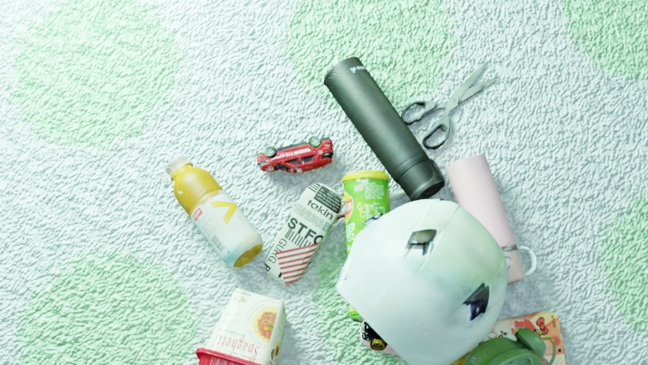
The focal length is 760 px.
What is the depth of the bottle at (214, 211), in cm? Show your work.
Opposite edges: (172, 160), (251, 259)
Physical span across the view ≈ 19.2 cm
Span in the image = √((251 - 172)² + (259 - 160)²) = 127 px
Distance = focal length · physical span / span in the image = 760 · 19.2 / 127 = 114.9 cm
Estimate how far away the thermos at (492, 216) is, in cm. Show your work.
Opposite edges: (459, 159), (521, 280)
Physical span across the view ≈ 20.4 cm
Span in the image = √((521 - 459)² + (280 - 159)²) = 136 px
Distance = focal length · physical span / span in the image = 760 · 20.4 / 136 = 114.0 cm
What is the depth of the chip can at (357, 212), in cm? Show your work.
Opposite edges: (359, 170), (359, 321)
Physical span across the view ≈ 22.3 cm
Span in the image = 321 - 170 = 151 px
Distance = focal length · physical span / span in the image = 760 · 22.3 / 151 = 112.2 cm
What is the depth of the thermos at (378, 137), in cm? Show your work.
Opposite edges: (335, 64), (431, 196)
Physical span across the view ≈ 25.2 cm
Span in the image = √((431 - 335)² + (196 - 64)²) = 163 px
Distance = focal length · physical span / span in the image = 760 · 25.2 / 163 = 117.5 cm
